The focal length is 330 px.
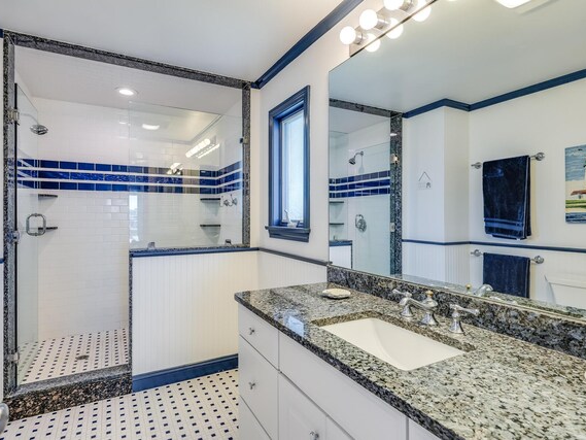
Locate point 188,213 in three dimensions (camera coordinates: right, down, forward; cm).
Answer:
(-89, -5, 281)

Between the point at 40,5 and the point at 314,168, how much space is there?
1.75 m

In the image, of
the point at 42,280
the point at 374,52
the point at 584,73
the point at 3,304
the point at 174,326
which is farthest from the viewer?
the point at 42,280

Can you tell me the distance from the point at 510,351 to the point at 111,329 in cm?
356

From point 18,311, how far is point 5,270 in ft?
1.18

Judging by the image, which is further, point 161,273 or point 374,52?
point 161,273

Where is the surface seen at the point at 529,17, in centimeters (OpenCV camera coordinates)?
(74, -64, 106)

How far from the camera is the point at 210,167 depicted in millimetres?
2973

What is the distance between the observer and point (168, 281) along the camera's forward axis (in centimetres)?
244

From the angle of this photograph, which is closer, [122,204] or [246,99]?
[246,99]

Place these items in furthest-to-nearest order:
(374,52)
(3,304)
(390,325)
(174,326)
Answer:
(174,326) > (3,304) > (374,52) > (390,325)

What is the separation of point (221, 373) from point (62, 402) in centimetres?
106

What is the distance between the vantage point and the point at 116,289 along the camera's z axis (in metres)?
3.40

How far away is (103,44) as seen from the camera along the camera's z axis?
2164mm

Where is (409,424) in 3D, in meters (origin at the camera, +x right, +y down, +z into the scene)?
(0.24, 0.43, 0.70)

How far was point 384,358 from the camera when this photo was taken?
125 cm

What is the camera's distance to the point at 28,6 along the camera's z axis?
1.76 metres

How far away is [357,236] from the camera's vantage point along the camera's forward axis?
183 centimetres

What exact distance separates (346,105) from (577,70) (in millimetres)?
1036

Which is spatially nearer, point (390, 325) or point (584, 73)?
point (584, 73)

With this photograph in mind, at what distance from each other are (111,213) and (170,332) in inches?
63.5

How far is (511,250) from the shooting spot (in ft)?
3.76

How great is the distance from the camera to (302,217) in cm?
228
